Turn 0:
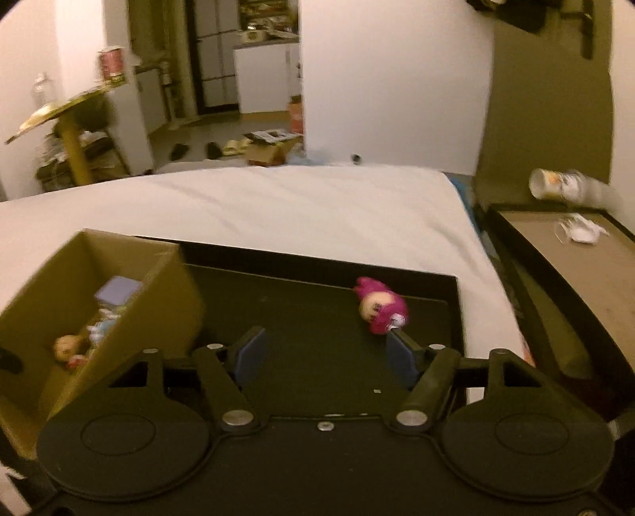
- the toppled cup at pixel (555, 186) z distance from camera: 409 mm.
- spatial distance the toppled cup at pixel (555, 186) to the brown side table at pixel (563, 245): 138 mm.
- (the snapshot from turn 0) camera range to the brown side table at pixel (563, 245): 352 mm.
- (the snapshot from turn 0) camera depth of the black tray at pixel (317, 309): 273 mm.
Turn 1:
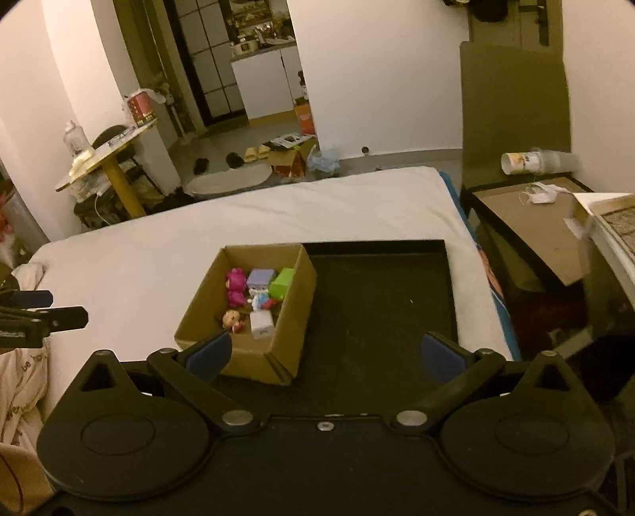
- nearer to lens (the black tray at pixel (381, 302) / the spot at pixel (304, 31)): The black tray at pixel (381, 302).
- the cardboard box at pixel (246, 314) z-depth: 443 mm.
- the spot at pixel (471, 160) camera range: 668 mm.
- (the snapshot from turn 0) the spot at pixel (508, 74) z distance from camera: 386 mm.
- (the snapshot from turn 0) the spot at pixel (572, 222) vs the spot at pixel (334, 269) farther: The spot at pixel (572, 222).
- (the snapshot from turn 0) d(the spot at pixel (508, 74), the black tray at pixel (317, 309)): 533 mm.
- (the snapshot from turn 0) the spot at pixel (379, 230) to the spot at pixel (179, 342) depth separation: 154 mm.
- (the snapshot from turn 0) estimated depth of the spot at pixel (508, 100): 410 mm.
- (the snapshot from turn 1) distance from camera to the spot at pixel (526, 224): 501 mm.
